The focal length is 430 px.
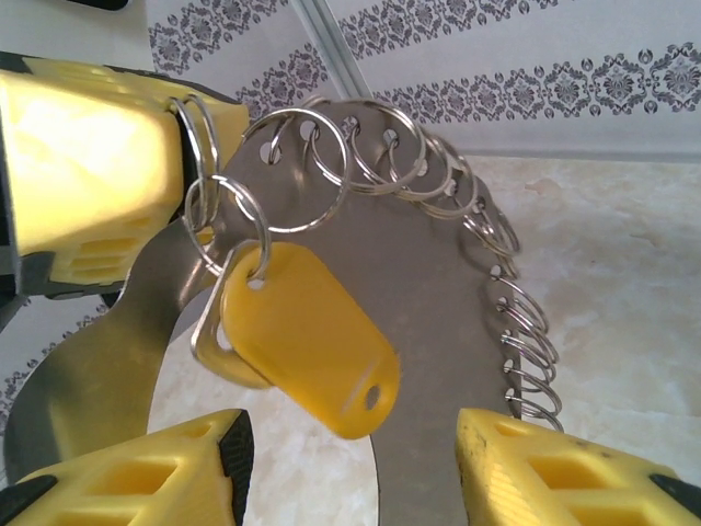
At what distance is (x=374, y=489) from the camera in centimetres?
33.7

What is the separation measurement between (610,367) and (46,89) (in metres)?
0.362

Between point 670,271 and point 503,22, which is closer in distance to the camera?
point 670,271

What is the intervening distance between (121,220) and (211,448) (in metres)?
0.044

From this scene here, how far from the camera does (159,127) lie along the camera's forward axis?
0.241ft

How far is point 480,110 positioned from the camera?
2.082 feet

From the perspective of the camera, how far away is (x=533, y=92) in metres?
0.550

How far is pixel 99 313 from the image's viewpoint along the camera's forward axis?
26.79 inches

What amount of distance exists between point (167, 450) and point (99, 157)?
0.052m

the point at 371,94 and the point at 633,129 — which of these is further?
the point at 371,94

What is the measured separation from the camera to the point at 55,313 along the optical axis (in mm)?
628

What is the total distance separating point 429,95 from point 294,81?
0.783ft

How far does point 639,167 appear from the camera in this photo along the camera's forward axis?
46.1cm

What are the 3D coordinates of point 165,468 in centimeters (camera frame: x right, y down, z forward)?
(-3.1, 3.3, 7.1)

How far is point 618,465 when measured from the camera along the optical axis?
0.216ft

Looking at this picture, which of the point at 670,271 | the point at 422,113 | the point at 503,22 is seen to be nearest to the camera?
the point at 670,271

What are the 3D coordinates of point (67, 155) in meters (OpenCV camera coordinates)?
(-0.051, -0.020, 0.076)
